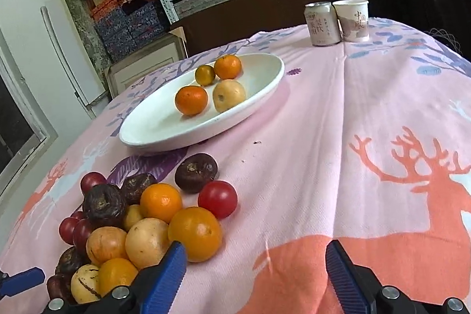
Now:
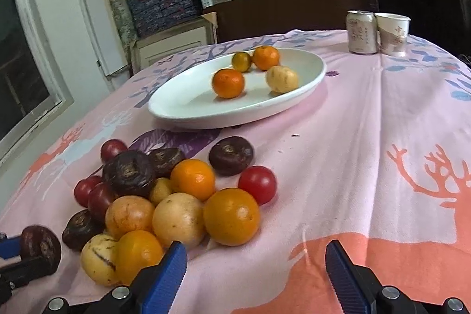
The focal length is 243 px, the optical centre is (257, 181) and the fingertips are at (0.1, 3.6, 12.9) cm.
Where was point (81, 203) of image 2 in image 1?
[67, 242]
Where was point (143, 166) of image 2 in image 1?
[114, 197]
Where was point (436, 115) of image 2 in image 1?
[402, 95]
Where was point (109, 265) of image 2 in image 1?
[93, 293]
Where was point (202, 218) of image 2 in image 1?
[167, 240]
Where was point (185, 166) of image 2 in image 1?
[152, 190]
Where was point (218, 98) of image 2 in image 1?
[184, 116]
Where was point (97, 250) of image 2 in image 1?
[83, 280]
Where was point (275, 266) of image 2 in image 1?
[241, 277]
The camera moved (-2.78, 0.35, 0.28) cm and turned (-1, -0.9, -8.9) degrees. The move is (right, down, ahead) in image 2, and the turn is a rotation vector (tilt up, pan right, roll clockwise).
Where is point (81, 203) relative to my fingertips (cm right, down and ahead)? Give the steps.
In image 1: (67, 242)
Lens distortion: too large to triangulate
Estimated depth ≈ 19.1 cm
Right of the camera ≈ -17.1 cm
Down from the camera ≈ 2.1 cm
From the fingertips = (right, down, depth) - fingertips = (-17.1, 2.1, 19.1) - (0.1, 3.6, 12.9) = (-17.2, -1.5, 6.2) cm
Is that point where the fingertips would close? no
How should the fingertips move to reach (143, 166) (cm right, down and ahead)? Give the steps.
In image 1: (114, 197)
Lens distortion: too large to triangulate
Estimated depth ≈ 17.8 cm
Right of the camera ≈ -9.1 cm
Down from the camera ≈ -1.2 cm
From the fingertips = (right, down, depth) - fingertips = (-9.1, -1.2, 17.8) - (0.1, 3.6, 12.9) = (-9.2, -4.8, 4.9) cm
Is that point where the fingertips would close? no
